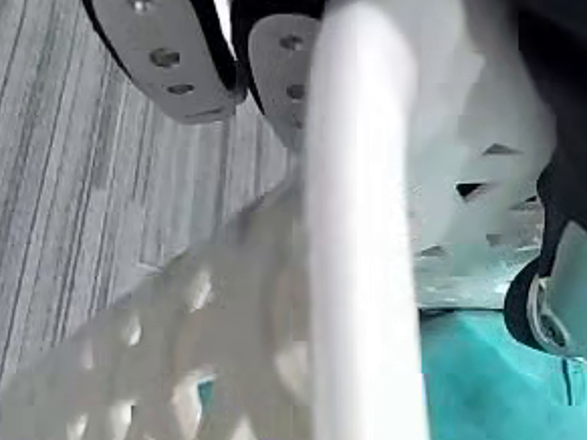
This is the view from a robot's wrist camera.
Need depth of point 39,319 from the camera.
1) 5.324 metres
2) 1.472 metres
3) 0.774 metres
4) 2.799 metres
3

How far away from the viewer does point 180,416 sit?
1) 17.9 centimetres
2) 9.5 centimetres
2

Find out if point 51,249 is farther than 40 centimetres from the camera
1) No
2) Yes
2

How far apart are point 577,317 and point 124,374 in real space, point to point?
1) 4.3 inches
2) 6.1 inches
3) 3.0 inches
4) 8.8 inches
3

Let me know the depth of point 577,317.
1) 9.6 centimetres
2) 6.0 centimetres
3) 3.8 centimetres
1

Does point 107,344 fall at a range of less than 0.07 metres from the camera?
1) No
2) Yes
1

